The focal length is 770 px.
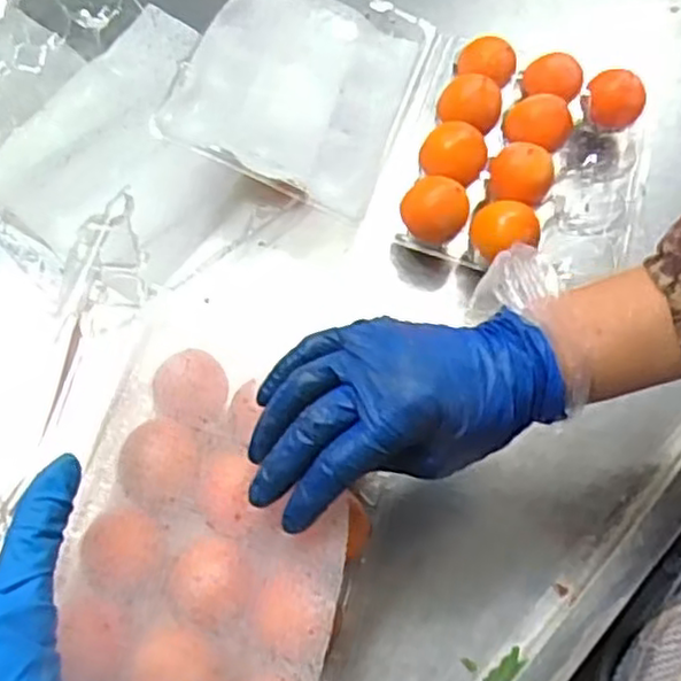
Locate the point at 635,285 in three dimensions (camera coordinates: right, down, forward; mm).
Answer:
(135, -27, 373)

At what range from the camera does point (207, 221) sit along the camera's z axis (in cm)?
51.4

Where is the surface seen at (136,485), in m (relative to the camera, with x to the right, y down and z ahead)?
(-0.103, 0.072, 0.385)

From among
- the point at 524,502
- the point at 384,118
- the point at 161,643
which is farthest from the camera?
the point at 384,118

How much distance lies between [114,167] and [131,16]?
0.133 metres

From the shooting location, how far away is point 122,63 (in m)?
0.533

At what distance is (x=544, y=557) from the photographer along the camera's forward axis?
454 mm

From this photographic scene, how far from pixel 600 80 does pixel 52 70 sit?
385mm

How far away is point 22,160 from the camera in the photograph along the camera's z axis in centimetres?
49.8

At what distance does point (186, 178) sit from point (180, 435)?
19.9cm

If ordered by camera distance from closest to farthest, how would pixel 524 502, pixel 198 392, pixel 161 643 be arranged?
pixel 161 643 → pixel 198 392 → pixel 524 502

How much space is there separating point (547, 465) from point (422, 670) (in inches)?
5.43

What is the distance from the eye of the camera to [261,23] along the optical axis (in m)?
0.523

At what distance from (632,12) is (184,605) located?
0.573 metres

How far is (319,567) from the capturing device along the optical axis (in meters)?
0.367

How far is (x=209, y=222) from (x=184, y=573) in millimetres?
240

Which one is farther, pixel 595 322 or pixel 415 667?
pixel 415 667

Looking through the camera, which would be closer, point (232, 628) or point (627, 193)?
point (232, 628)

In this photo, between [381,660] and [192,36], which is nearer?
[381,660]

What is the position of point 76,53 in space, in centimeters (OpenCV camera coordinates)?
(-19.4, -21.1, 53.4)

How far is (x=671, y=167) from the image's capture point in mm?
570

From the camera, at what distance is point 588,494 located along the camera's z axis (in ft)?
1.537

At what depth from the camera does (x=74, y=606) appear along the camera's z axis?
14.06 inches
